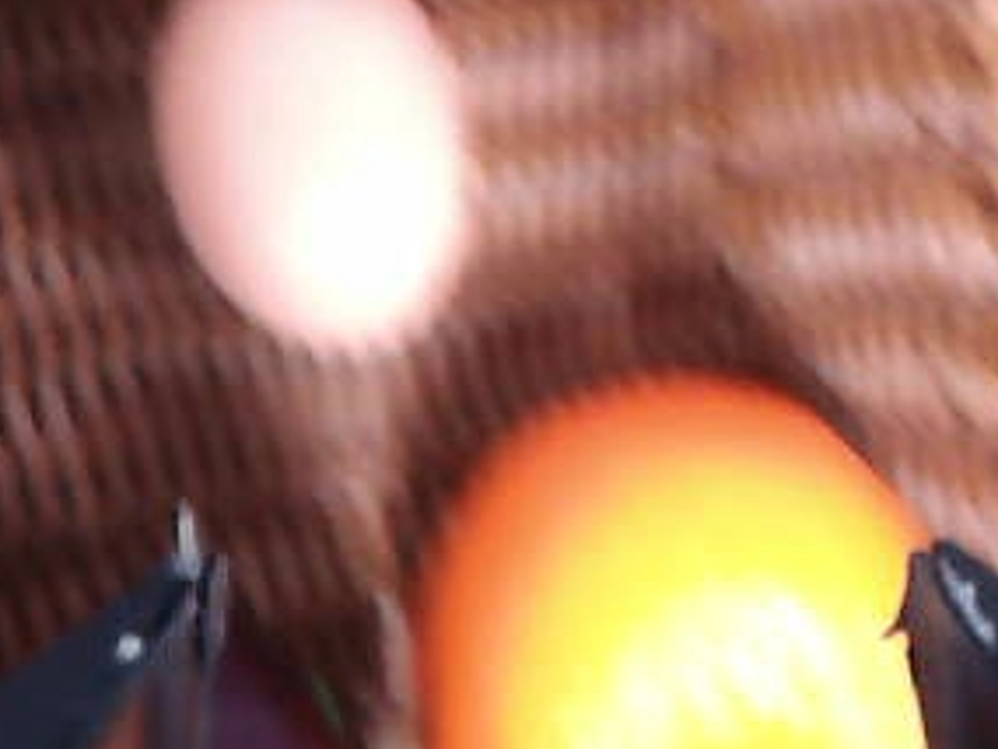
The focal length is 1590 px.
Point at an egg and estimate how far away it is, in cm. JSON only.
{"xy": [306, 78], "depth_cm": 21.4}
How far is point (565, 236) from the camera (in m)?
0.265
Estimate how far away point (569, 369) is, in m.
0.264
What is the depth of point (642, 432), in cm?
22.2
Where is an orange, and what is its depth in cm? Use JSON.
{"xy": [663, 680], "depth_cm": 20.4}
